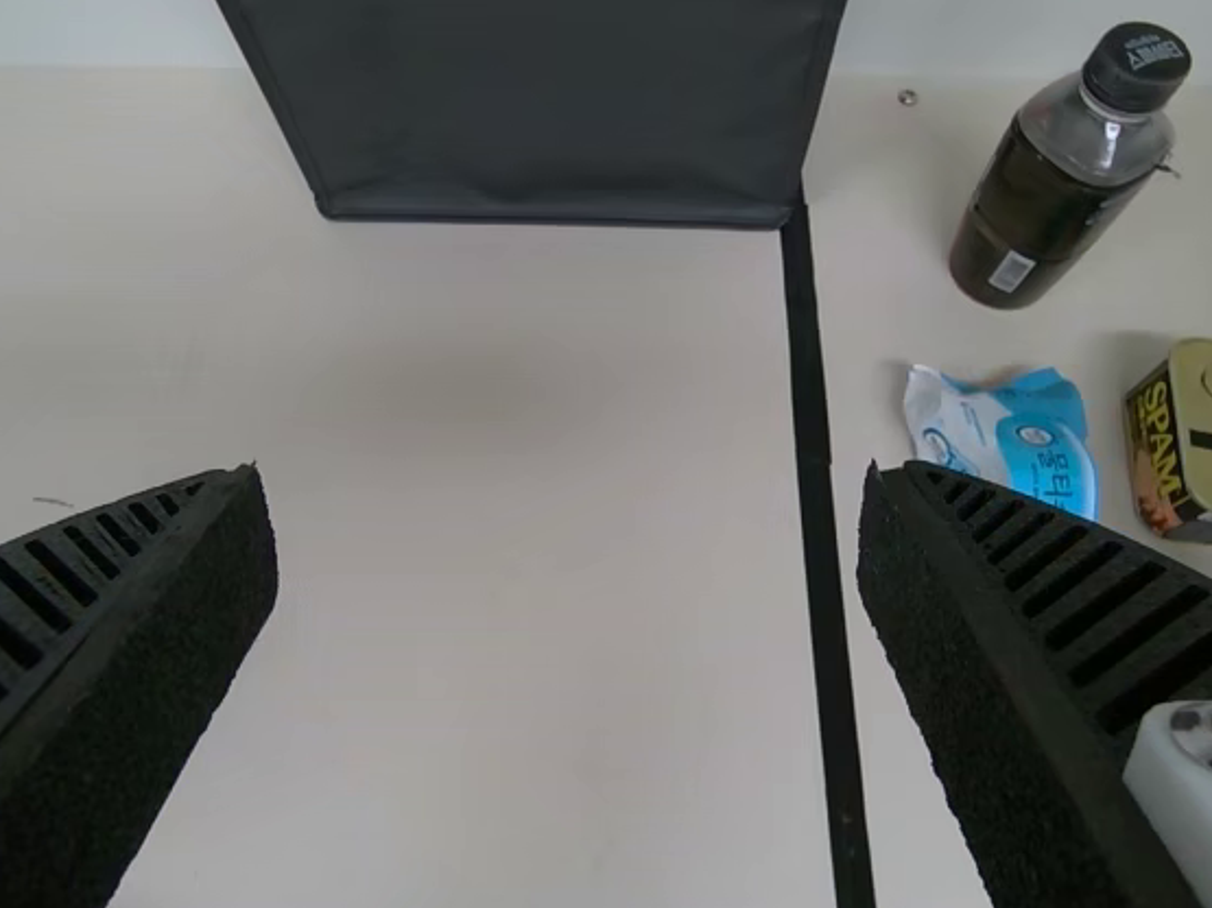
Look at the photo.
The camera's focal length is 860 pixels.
Could you tell me the width of the bottle, in cm?
Answer: 7
Need to know how long the bottle is before moving on. [cm]
Answer: 17
At what distance from the camera does the blue-white packet appear, in cm?
Answer: 43
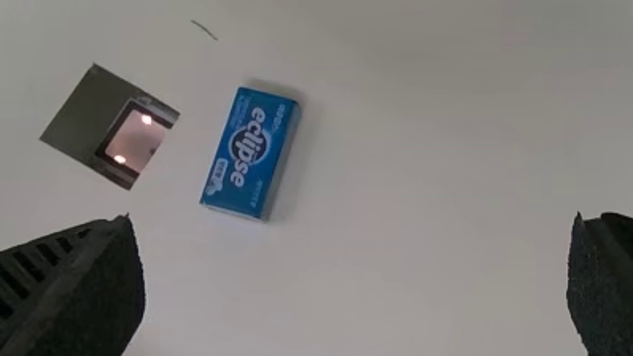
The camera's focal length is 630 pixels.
Could you tell me the width of the blue box, in cm?
Answer: 4
Need to know how long the blue box is before moving on. [cm]
Answer: 8
At what distance from the camera does the blue box appear, in cm?
Answer: 37
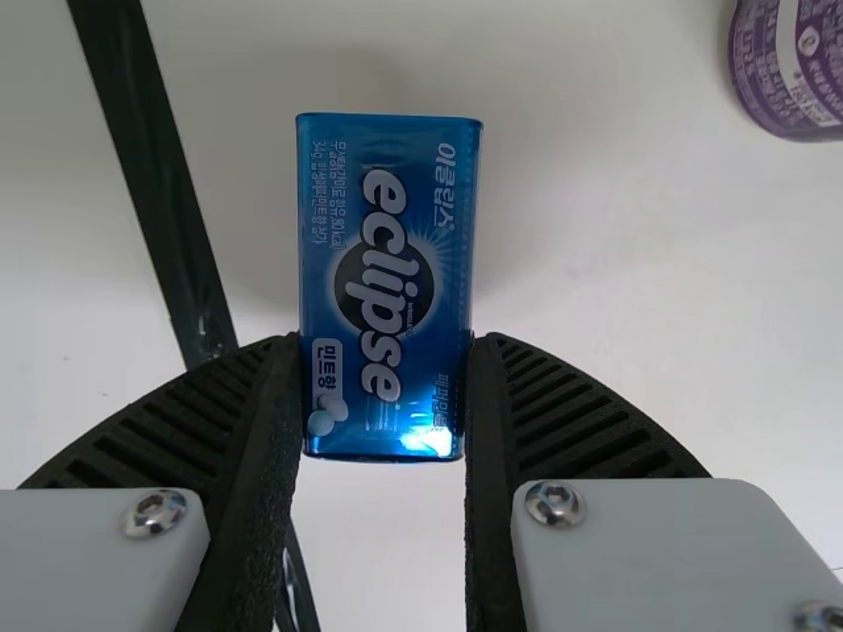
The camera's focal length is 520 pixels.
At what distance from the camera does the blue box appear, in cm?
Answer: 10
